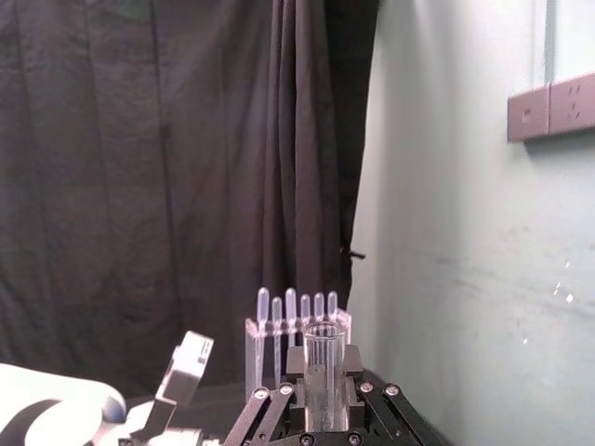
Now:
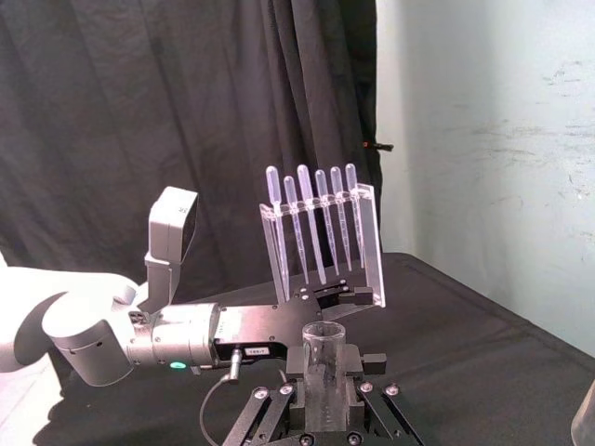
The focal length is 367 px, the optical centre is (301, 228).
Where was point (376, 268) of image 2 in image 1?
hidden
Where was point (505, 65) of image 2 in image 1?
[468, 213]
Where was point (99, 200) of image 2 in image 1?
[71, 262]
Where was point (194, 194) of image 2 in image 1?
[212, 342]
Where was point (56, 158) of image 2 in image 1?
[38, 215]
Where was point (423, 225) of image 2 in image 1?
[384, 333]
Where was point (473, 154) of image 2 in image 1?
[436, 280]
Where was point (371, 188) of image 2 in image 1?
[348, 315]
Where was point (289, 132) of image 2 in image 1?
[274, 232]
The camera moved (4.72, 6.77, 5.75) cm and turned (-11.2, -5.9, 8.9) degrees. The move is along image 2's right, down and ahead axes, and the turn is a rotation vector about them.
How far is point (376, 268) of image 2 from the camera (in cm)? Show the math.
In image 1: hidden, so can't triangulate
Depth by eye ~ 57.8 cm
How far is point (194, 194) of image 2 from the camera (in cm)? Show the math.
In image 1: (212, 342)
Lens distortion: small
Without the rotation = (212, 342) rotated by (11.2, 5.9, -8.9) degrees = (266, 275)
Disparity in y = 275 - 194 = 81 px
Pixels from centre = 275 - 228 = 47 px
Depth = (focal length * move down - pixels from centre * move ahead) / disparity = (367 * 6.77 - 47 * 5.75) / 81 = (2484.59 - 270.25) / 81 = 2214.34 / 81 = 27.3 cm
